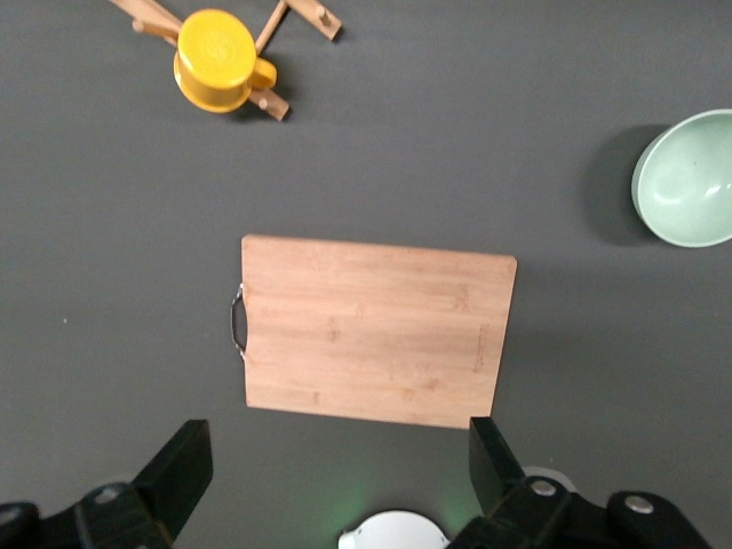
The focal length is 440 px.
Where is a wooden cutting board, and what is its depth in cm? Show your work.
Pixel: (364, 331)
Edge pixels: (247, 320), (502, 343)
Size in pixels = √((502 − 247)² + (343 − 320)²) = 256 px
Real size ≈ 32.4 cm
Depth = focal length × real size / size in pixels = 440 × 32.4 / 256 = 55.7 cm
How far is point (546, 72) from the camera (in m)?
0.469
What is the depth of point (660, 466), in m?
0.601
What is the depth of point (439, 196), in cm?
51.6
